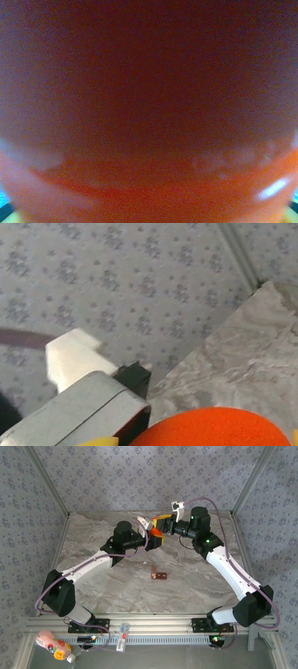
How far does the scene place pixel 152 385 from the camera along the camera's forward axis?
33.10 inches

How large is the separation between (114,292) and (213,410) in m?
0.67

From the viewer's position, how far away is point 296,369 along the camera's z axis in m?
0.58

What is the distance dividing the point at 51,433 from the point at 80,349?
45mm

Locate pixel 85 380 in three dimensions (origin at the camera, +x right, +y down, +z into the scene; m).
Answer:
(-0.019, 0.014, 0.114)

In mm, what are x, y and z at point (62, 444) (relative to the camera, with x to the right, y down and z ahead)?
(-22, 29, 97)

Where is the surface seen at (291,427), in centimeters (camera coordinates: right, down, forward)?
(21.2, 14.0, 50.4)

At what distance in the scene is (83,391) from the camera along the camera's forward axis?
11.0cm

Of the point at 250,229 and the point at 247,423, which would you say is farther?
the point at 250,229

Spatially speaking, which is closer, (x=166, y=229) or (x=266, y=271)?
(x=166, y=229)

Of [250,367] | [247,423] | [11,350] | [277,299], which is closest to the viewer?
[247,423]

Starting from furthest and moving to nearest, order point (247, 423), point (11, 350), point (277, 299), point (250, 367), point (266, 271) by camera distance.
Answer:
point (266, 271) → point (277, 299) → point (11, 350) → point (250, 367) → point (247, 423)

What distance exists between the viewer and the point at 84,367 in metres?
0.13

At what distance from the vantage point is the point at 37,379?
2.411 feet

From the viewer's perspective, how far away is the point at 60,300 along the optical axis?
0.71 meters

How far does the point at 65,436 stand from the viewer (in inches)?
3.88

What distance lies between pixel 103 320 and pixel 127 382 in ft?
2.10

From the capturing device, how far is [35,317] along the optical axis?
0.70 meters

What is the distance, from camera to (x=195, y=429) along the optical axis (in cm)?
9.7

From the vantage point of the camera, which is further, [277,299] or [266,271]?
[266,271]

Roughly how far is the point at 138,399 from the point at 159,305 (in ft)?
2.30

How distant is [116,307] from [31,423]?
66.9cm

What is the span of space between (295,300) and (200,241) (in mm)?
257
